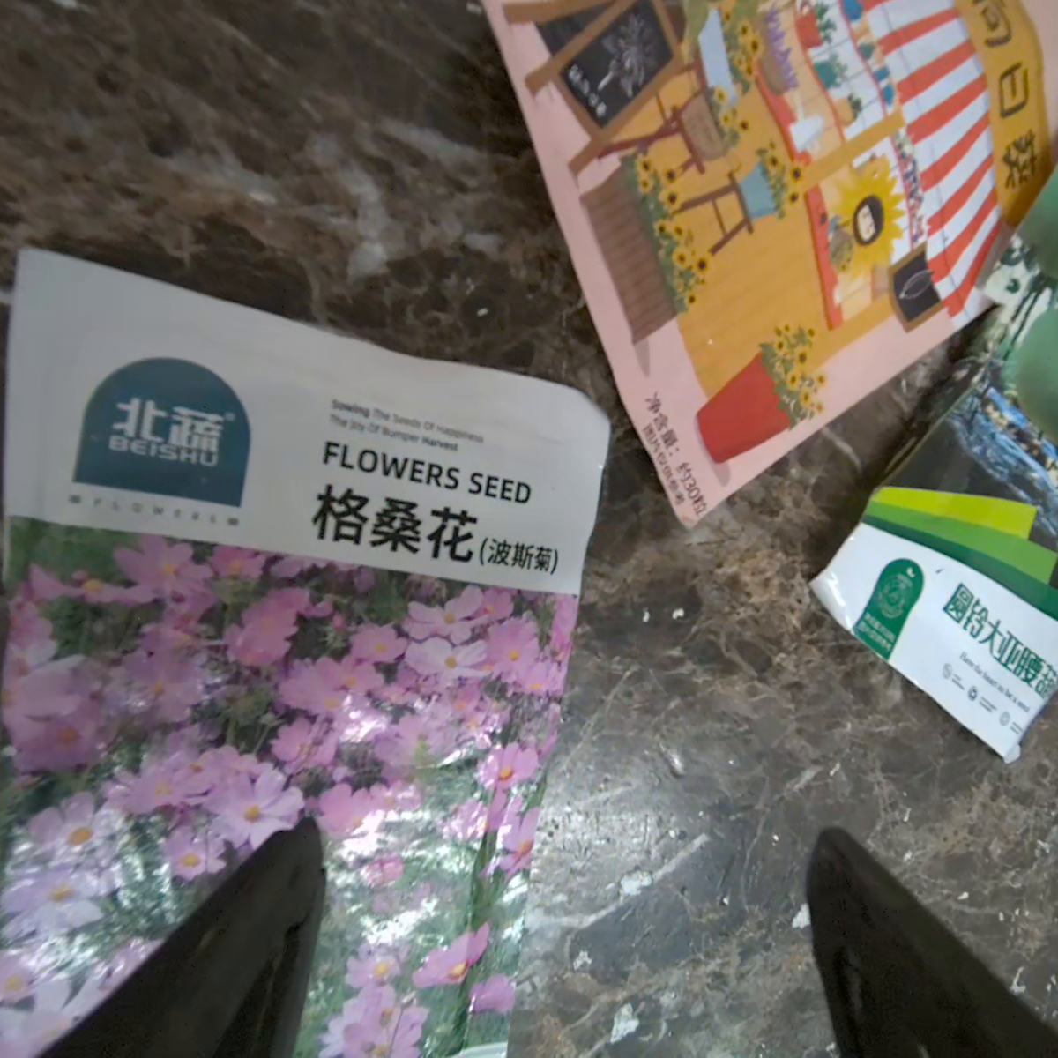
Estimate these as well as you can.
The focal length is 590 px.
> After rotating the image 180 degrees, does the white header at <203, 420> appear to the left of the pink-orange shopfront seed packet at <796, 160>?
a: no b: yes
a
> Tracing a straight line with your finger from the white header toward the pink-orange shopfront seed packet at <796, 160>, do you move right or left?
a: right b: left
a
